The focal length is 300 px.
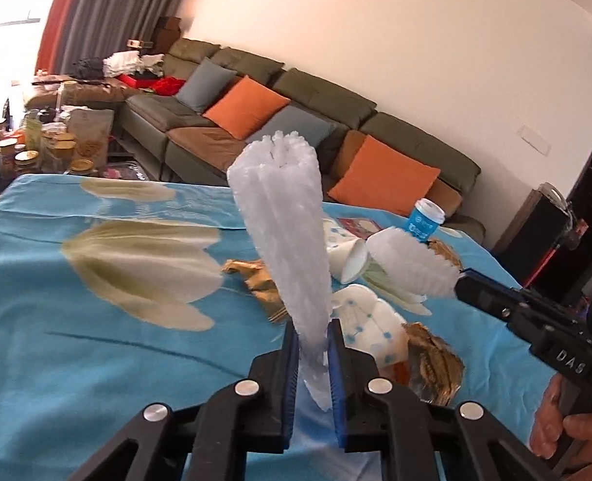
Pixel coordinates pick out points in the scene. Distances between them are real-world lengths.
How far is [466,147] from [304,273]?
170.9 centimetres

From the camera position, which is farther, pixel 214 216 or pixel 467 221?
pixel 467 221

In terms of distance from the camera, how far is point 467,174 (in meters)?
1.329

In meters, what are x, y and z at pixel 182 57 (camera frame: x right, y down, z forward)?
(-1.022, -1.633, 2.140)

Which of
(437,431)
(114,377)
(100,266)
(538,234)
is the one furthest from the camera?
(538,234)

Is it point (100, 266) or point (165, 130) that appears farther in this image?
point (165, 130)

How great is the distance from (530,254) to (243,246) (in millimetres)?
1679

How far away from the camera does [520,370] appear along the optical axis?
0.999 feet

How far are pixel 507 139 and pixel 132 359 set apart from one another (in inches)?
71.89

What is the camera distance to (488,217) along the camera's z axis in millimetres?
1444

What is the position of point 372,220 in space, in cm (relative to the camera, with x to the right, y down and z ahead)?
(13.1, -3.5, 50.1)

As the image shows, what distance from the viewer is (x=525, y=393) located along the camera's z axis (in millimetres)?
266

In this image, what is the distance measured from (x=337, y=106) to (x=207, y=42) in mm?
1657

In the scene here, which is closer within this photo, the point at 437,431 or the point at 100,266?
the point at 437,431

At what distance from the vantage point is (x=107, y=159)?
2.895ft

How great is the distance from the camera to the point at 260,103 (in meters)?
1.684

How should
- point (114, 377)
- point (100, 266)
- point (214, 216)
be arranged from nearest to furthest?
1. point (114, 377)
2. point (100, 266)
3. point (214, 216)

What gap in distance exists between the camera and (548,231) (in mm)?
1195

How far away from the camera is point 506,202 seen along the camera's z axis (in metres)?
1.367

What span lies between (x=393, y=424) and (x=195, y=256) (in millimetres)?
221

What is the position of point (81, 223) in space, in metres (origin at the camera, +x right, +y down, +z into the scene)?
(-0.195, -0.017, 0.218)

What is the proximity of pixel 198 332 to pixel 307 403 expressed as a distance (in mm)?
88

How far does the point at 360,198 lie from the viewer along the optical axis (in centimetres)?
140.0
